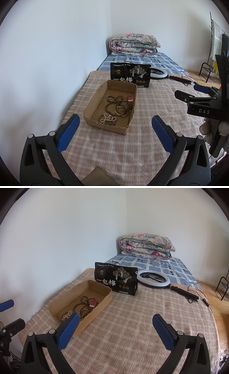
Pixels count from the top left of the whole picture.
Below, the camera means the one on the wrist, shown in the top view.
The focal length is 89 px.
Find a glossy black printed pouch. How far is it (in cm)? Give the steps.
Position in the image: (130, 74)
Opposite edges: (110, 73), (150, 76)
Apparent size = sqrt((150 - 110)^2 + (76 - 73)^2) = 40 px
True size: about 23.3 cm
Distance from the camera = focal length * true size / apparent size = 89 * 23.3 / 40 = 51.8 cm
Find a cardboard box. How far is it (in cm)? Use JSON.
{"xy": [91, 112], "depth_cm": 35.0}
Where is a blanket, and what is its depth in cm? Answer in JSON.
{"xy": [143, 143], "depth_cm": 25.7}
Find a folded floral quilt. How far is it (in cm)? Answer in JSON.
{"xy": [134, 44], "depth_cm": 109.3}
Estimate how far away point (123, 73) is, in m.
0.496
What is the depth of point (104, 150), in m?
0.243
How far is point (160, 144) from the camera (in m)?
0.239
